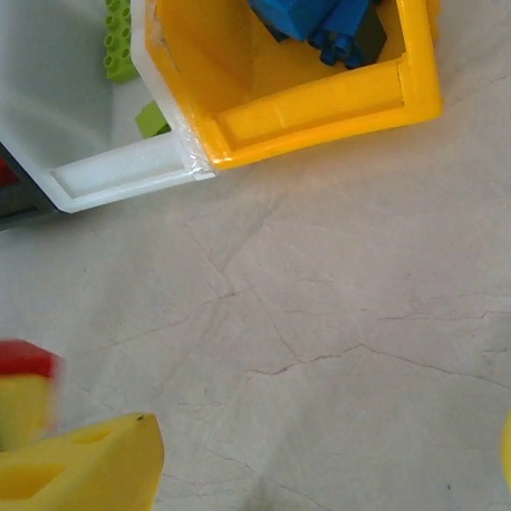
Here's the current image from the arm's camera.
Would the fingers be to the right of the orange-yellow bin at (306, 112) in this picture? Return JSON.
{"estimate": true}
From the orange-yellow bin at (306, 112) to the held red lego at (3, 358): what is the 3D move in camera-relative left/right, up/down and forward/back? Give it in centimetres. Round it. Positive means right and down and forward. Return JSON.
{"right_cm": -12, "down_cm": 11, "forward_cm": -3}
